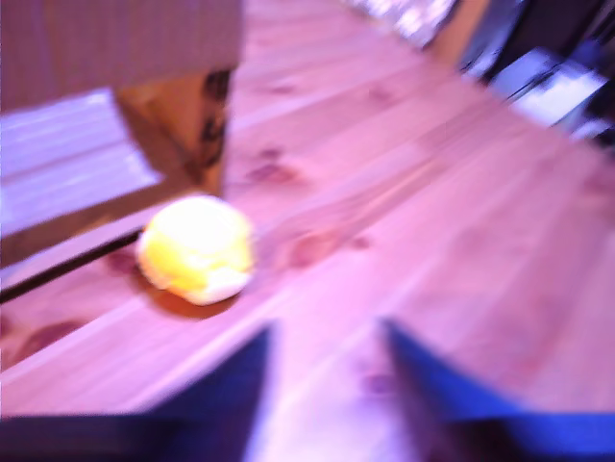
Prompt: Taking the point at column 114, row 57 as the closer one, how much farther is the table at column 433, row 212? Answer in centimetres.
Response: Depth difference is 15.9 centimeters.

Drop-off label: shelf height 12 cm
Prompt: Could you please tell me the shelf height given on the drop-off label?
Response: The shelf height on the label is 12 cm.

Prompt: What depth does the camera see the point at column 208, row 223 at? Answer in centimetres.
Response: Looks like 22.1 centimeters.

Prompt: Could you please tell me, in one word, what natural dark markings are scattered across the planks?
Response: Knots

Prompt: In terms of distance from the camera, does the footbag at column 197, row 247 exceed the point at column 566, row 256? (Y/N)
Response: N

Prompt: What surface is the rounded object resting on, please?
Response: A wooden plank surface

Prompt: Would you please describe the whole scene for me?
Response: A rounded yellow and white object rests beside a box-like structure with an open front. The dark fingers of a gripper are visible at the bottom edge, and some blurry items are in the background at the upper right. The picture is rather blurry and has a pinkish-purple tint.

